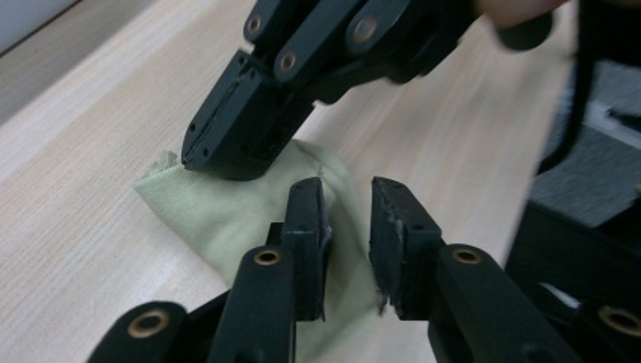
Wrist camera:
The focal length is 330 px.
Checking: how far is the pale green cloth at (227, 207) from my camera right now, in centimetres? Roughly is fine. 10 cm
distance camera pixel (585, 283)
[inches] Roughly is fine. 13 in
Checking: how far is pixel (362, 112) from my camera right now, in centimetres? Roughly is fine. 16 cm
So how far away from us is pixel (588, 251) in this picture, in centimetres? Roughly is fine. 34 cm
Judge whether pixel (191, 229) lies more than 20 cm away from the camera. no
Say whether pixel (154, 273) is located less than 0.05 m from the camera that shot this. no
